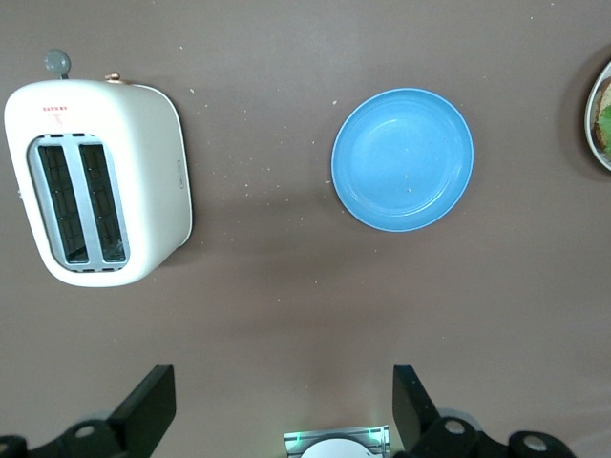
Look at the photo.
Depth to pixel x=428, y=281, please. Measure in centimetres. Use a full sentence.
Along the camera's viewing axis, pixel x=428, y=281 is 59.7 cm out.
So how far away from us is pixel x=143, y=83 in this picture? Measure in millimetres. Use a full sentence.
Looking through the camera, pixel x=143, y=83 is about 502 mm away.
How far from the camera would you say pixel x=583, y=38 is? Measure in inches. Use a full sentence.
The estimated depth of pixel x=583, y=38 from the camera is 19.3 in.
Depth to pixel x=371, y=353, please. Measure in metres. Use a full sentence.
Pixel x=371, y=353 is at a depth of 0.637 m.
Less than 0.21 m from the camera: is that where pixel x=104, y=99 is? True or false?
False
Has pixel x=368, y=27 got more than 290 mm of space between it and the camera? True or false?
True
